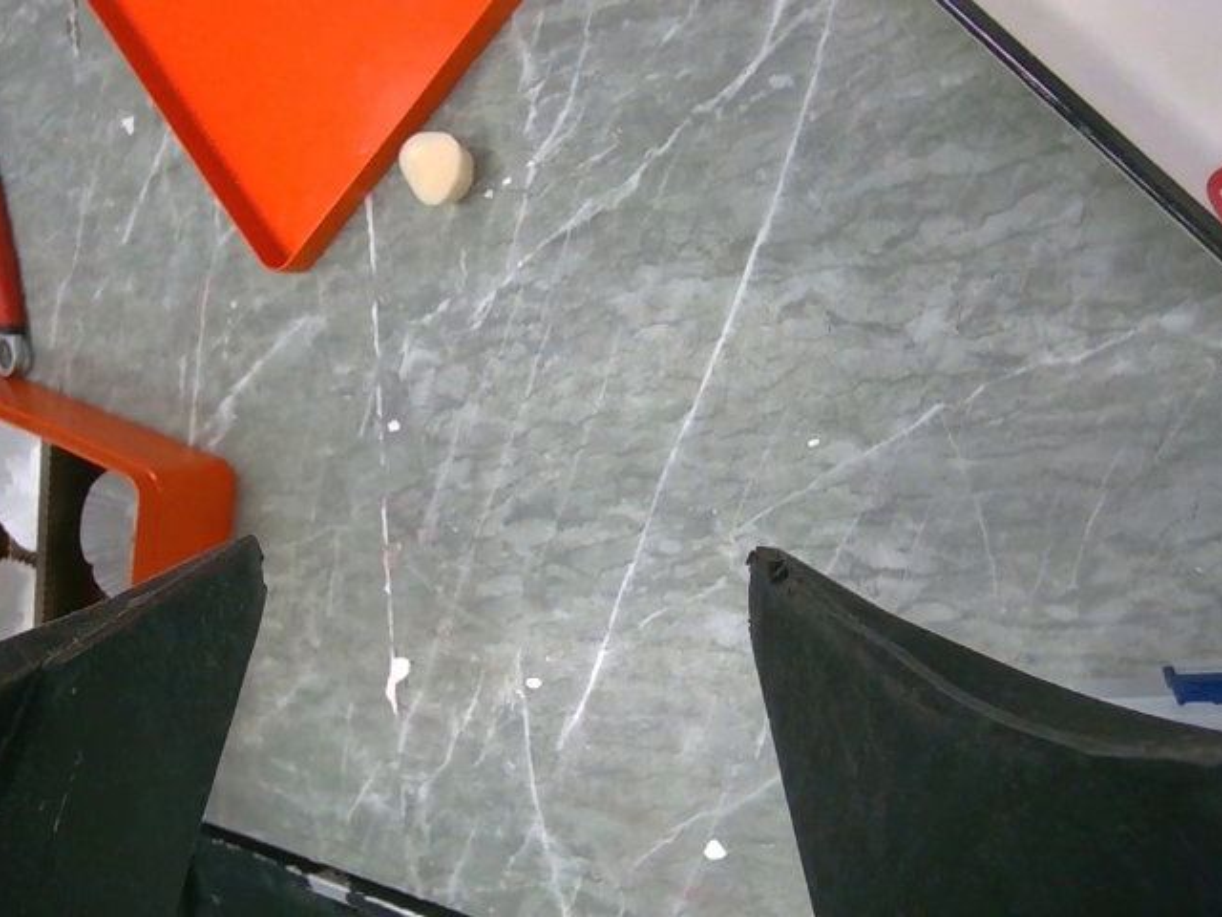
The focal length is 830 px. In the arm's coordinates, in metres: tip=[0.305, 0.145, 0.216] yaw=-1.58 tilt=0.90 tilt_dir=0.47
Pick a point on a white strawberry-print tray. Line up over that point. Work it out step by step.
White strawberry-print tray: pixel (1198, 71)
Spot straight below the gripper: (783, 458)
Offset right in the picture ≈ 0.121 m
Offset up in the picture ≈ 0.124 m
Picture right, in the arm's axes = (cos(yaw), sin(yaw)) = (cos(-1.58), sin(-1.58)) = (-0.009, -1.000)
Picture up, in the arm's axes = (-sin(yaw), cos(yaw)) = (1.000, -0.009)
Move = offset right × picture right + offset up × picture up = 0.121 × (-0.009, -1.000) + 0.124 × (1.000, -0.009) = (0.123, -0.122) m
Target = tip + move = (0.305, 0.145) + (0.123, -0.122) = (0.428, 0.023) m
Distance to move = √(0.123² + (-0.122)²) = 0.173 m
Lined up to begin with (within 0.02 m)? 0.173 ≥ 0.02, so no
